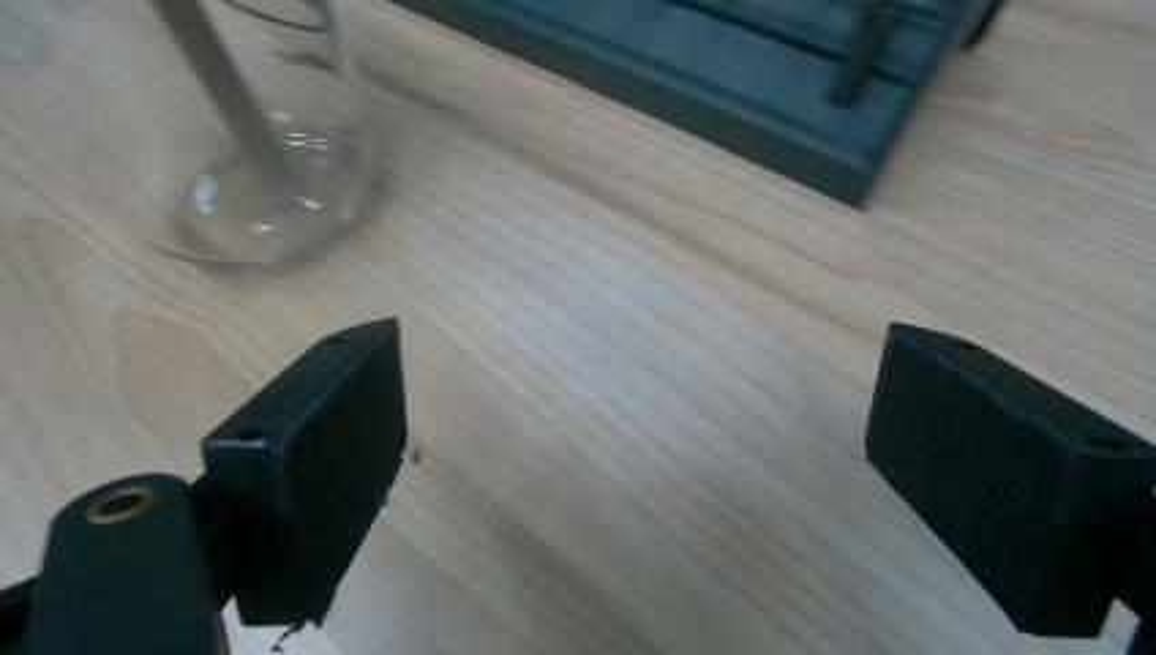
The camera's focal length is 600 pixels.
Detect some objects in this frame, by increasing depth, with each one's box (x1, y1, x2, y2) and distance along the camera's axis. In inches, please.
metal straw: [155, 0, 300, 199], 5.9 in
dark green rack: [395, 0, 1001, 207], 6.5 in
clear glass cup: [144, 0, 379, 265], 7.4 in

